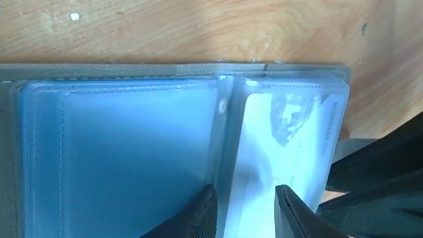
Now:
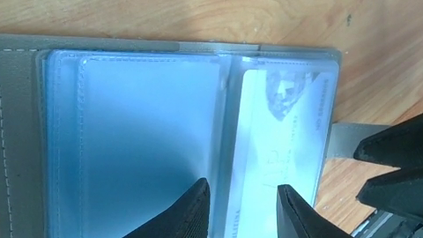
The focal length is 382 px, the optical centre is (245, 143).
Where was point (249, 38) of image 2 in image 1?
[260, 55]
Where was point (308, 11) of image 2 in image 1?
[323, 22]
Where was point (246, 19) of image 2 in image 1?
[257, 35]
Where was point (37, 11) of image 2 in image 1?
[28, 41]
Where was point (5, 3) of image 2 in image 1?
out of view
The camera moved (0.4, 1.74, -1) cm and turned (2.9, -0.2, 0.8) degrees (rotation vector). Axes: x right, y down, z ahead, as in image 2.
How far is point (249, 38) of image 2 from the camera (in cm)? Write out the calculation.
In image 1: (260, 55)
Lens distortion: small
With the camera's turn undone = (260, 55) rotated by (-2.9, 0.2, -0.8) degrees = (260, 75)
Disparity in y = 75 - 38 = 37 px
Pixels from centre = 75 - 143 = -68 px
Depth = (focal length * move down - pixels from centre * move ahead) / disparity = (382 * 1.74 - (-68) * (-1)) / 37 = (664.68 - 68) / 37 = 596.68 / 37 = 16.1 cm
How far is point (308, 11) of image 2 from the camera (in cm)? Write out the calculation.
In image 1: (323, 22)
Lens distortion: small
With the camera's turn undone = (323, 22) rotated by (-2.9, 0.2, -0.8) degrees = (322, 42)
Disparity in y = 42 - 11 = 31 px
Pixels from centre = 42 - 143 = -101 px
Depth = (focal length * move down - pixels from centre * move ahead) / disparity = (382 * 1.74 - (-101) * (-1)) / 31 = (664.68 - 101) / 31 = 563.68 / 31 = 18.2 cm
